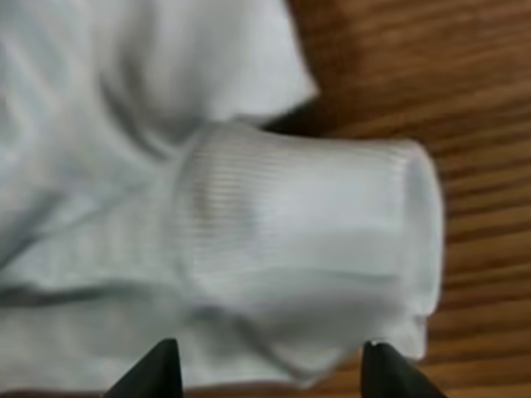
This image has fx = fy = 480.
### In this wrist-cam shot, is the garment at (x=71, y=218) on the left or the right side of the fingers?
Left!

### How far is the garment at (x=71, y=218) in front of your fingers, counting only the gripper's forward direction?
3.1 centimeters from the fingertips.

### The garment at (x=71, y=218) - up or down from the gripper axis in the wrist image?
Up, toward the garment at (x=71, y=218).

